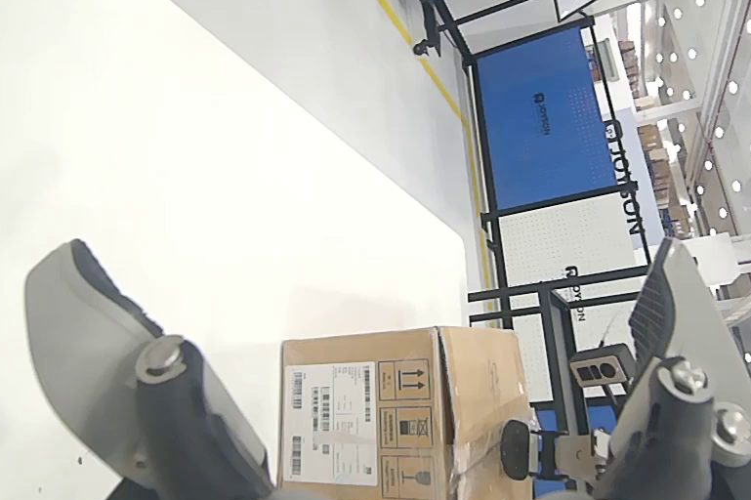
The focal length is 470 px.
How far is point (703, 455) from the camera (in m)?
0.071
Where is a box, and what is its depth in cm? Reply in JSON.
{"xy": [394, 422], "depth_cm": 38.2}
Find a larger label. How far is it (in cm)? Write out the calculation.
Pixel: (328, 415)
Edge pixels: (328, 364), (330, 483)
Span in the image = √((330 − 328)² + (483 − 364)²) = 119 px
Physical span ≈ 9.8 cm
Distance from the camera = focal length × physical span ÷ span in the image = 470 × 9.8 ÷ 119 = 38.7 cm
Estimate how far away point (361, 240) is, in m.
0.632
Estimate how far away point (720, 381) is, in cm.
8.8
